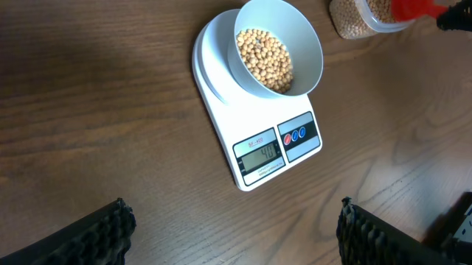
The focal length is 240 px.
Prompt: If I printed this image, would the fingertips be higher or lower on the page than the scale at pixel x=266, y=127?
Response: Lower

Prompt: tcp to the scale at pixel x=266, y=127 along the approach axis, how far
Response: 8.5 inches

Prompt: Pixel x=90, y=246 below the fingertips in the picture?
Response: Yes

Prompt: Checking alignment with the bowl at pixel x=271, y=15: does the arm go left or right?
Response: Right

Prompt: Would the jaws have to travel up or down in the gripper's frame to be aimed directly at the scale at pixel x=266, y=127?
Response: Down

